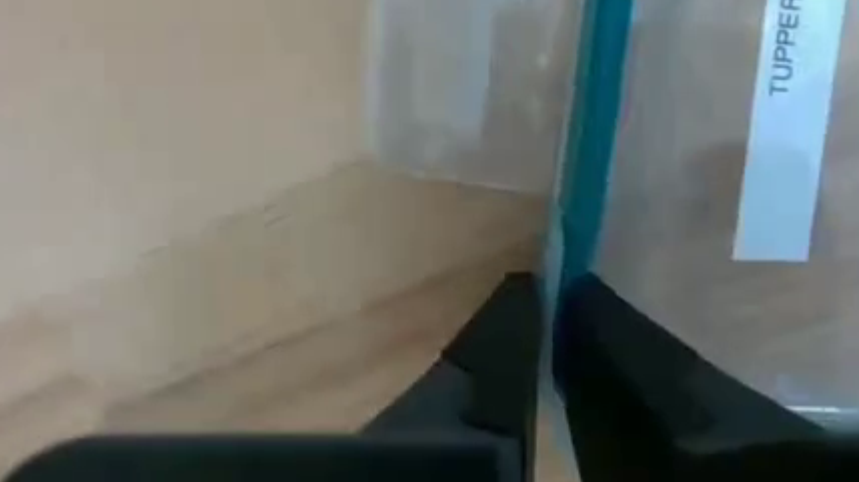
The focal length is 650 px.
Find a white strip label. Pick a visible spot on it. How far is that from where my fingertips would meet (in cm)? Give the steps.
Where the fingertips would meet: at (554, 307), depth ≈ 11.0 cm
White strip label: at (799, 31), depth ≈ 9.2 cm
Forward = object depth - fingertip depth = 9.2 - 11.0 = -1.8 cm
Right of the fingertips ≈ 3.3 cm
Down from the fingertips ≈ -4.2 cm
Straight-line distance = sqrt(forward^2 + right^2 + down^2) = sqrt((-1.8)^2 + 3.3^2 + (-4.2)^2) = 5.6 cm
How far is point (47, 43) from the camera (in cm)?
8.9
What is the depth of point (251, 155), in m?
0.093
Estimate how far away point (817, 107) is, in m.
0.094
